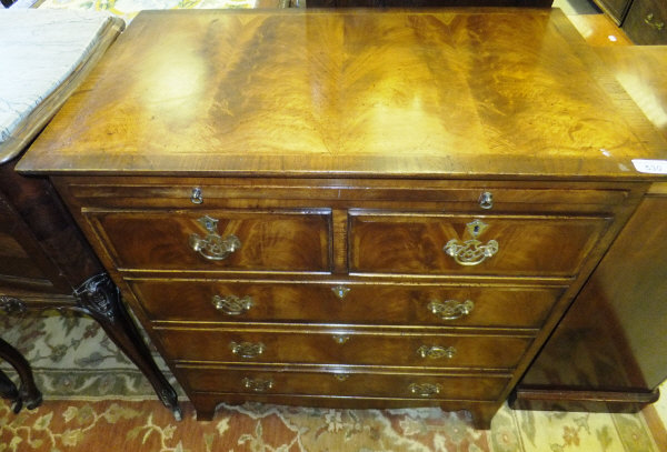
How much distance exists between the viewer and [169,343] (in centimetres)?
106

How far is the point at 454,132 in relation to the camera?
696 mm

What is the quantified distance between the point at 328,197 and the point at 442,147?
0.19 meters

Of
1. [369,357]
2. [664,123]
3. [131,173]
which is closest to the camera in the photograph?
[131,173]

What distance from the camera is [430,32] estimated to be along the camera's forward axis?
0.93 metres

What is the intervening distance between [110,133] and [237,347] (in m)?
0.57

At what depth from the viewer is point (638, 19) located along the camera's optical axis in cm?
254

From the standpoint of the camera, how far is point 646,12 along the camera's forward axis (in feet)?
8.03

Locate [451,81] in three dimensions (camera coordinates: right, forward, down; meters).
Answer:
(0.22, 0.80, -0.26)

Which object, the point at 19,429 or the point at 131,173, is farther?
the point at 19,429

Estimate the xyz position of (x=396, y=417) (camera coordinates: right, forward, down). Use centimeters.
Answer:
(20, 138, 61)

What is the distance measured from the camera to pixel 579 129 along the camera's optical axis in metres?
0.70

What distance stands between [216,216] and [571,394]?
1224mm

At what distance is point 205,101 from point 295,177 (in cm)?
24

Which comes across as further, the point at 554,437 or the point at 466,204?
the point at 554,437

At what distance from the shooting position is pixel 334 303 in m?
0.92

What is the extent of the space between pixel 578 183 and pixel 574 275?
24 cm

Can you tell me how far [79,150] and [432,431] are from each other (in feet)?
4.03

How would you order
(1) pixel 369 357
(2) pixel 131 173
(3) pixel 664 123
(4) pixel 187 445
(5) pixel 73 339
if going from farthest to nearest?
(5) pixel 73 339
(4) pixel 187 445
(1) pixel 369 357
(3) pixel 664 123
(2) pixel 131 173

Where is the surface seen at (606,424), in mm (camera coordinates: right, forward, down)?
(852, 1359, 621)

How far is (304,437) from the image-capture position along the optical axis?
1340mm

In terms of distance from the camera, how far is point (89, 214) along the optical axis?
0.75 m

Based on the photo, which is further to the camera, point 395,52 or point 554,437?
point 554,437
